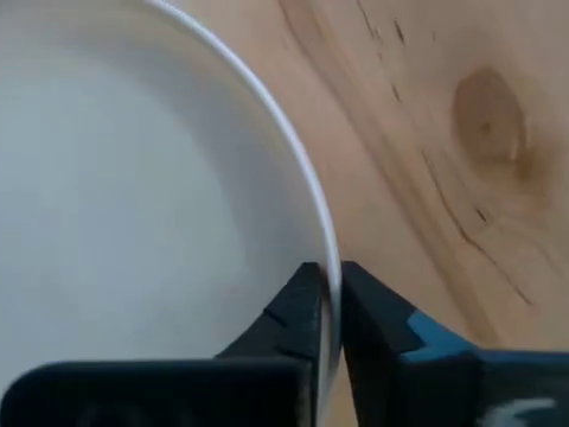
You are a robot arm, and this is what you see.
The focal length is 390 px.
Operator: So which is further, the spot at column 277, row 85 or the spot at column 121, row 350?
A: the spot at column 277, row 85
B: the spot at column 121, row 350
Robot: B
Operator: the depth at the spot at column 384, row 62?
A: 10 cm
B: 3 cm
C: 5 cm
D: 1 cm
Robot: A
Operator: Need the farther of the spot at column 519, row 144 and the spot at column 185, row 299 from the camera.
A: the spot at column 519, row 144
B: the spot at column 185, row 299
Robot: B
